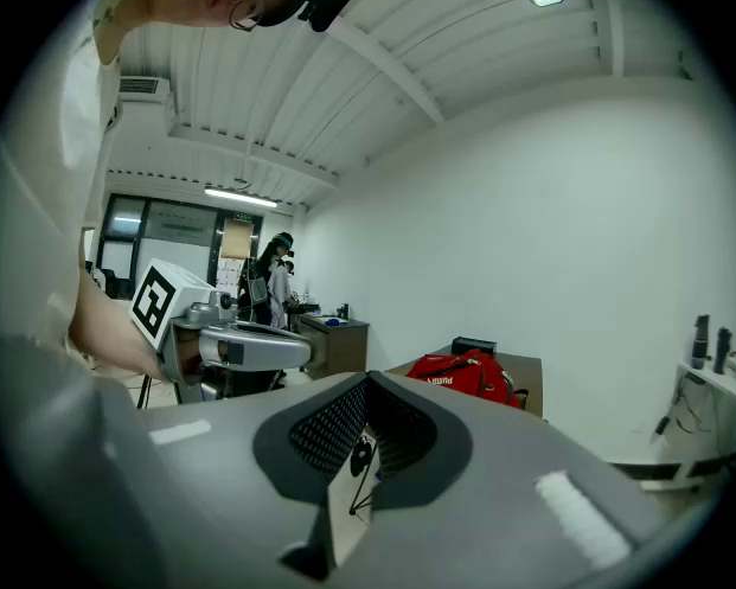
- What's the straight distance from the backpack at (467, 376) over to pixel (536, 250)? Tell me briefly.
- The estimated distance from pixel (536, 250) to the backpack at (467, 376) is 92 centimeters.
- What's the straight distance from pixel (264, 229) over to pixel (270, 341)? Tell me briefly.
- The estimated distance from pixel (270, 341) to pixel (264, 229) is 455 centimeters.
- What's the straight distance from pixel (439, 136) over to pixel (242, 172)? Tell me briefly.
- The estimated distance from pixel (242, 172) to pixel (439, 136) is 286 centimeters.
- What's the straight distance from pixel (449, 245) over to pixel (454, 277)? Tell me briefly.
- The estimated distance from pixel (454, 277) to pixel (449, 245) is 25 centimeters.
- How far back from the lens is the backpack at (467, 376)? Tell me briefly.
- From the lens, the backpack at (467, 376) is about 46 centimeters away.
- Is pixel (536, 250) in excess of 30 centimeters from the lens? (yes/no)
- yes
